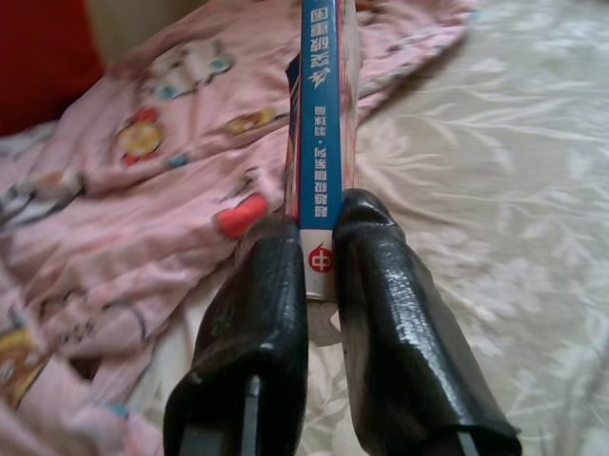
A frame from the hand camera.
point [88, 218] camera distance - 46cm
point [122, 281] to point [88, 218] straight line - 13cm
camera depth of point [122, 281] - 37cm
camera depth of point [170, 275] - 39cm
